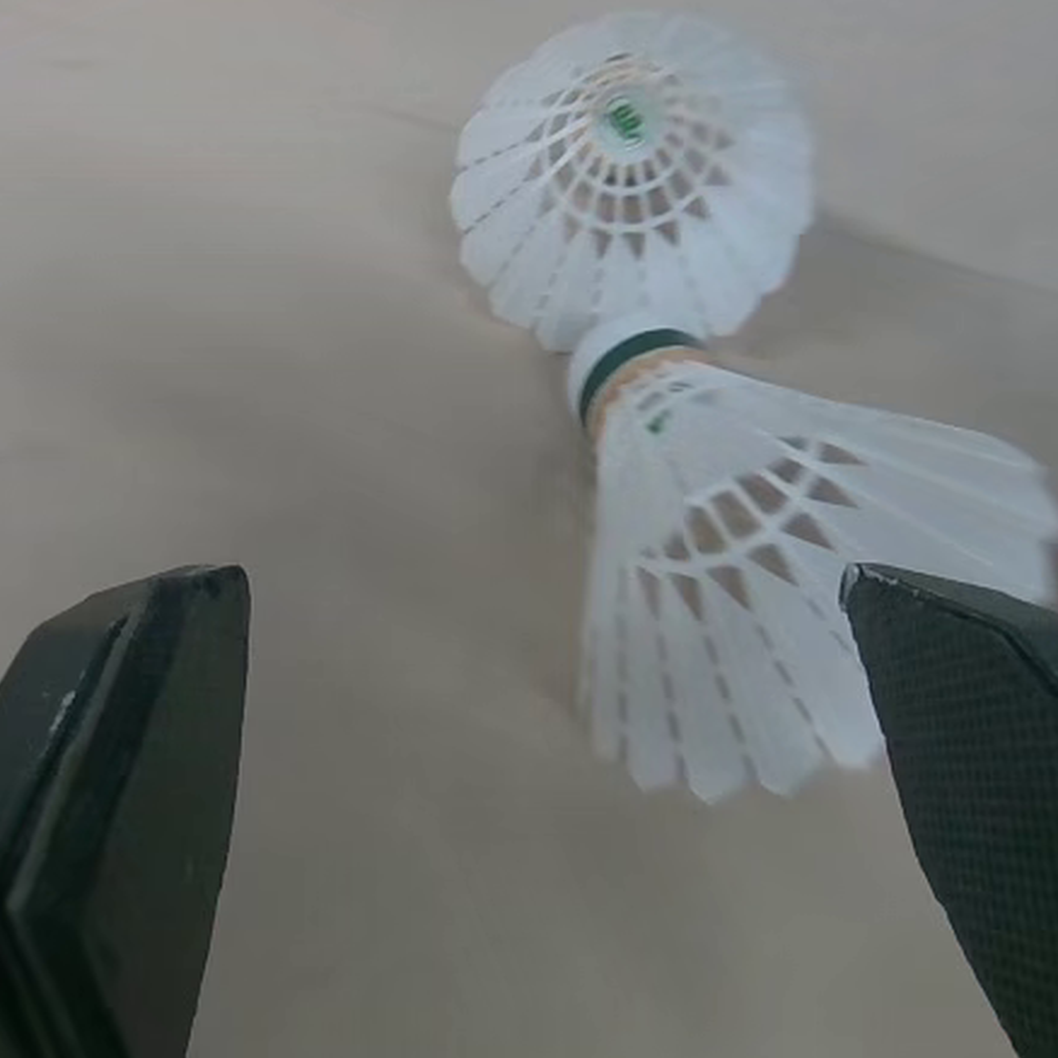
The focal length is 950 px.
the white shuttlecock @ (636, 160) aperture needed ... 7 cm
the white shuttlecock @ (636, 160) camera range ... 19 cm
